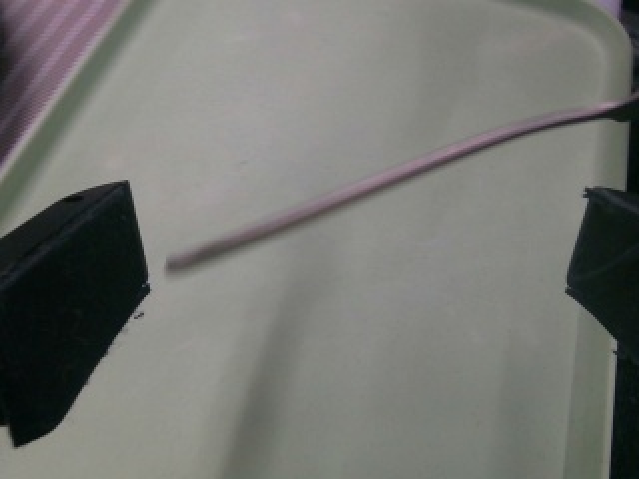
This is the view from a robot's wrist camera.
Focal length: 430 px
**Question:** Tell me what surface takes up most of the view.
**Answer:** It is a smooth, pale green tray with a raised rim.

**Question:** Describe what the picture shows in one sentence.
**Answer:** A slender metal utensil handle extends across a pale green tray, with dark gripper fingers at the left and right edges.

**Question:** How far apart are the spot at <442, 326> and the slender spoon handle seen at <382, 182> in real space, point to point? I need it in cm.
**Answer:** 7.2

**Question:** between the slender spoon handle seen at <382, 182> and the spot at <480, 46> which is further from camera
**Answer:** spot at <480, 46>

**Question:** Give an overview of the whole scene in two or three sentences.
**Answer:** A pale, greenish tray with a raised rim and a rounded corner fills most of the view. A thin, slightly curved metal handle reaches in from the right side, and a black gripper finger is visible at each side. A striped, purplish surface shows in the upper left corner.

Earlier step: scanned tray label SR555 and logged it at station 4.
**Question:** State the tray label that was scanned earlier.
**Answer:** The scanned tray label was SR555.

